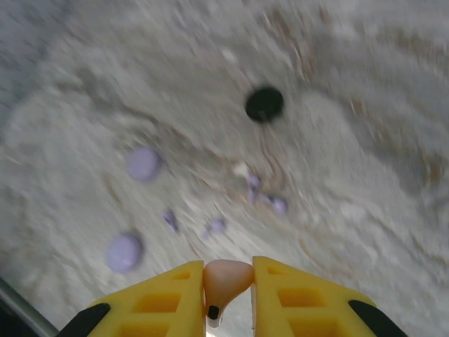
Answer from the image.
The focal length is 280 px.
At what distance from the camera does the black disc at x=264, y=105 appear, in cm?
33.4 centimeters
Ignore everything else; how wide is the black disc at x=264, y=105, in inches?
1.9 inches
